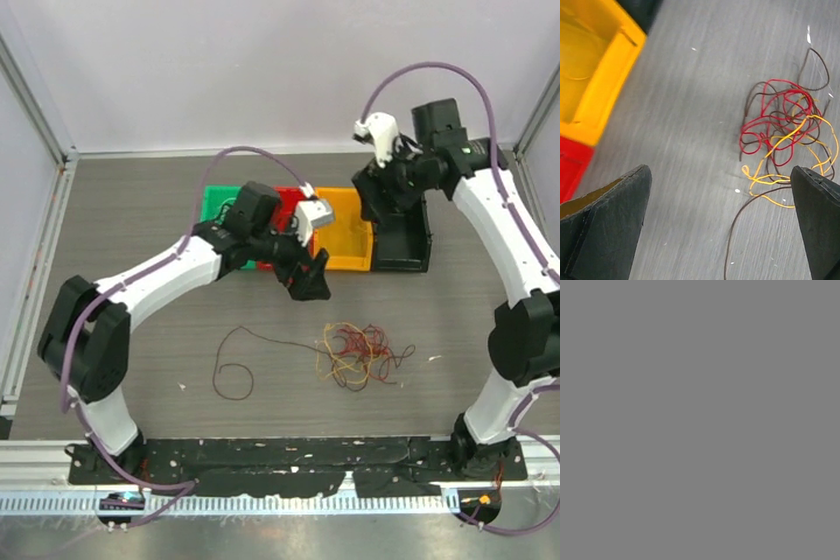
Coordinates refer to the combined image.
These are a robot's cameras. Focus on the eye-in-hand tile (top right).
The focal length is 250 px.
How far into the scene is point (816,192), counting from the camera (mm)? 105 millimeters
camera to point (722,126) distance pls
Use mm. 297 millimeters
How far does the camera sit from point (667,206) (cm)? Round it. 28 centimeters
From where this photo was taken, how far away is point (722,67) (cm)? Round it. 30 centimeters
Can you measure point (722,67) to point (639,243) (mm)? 216 millimeters
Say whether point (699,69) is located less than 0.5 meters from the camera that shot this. yes
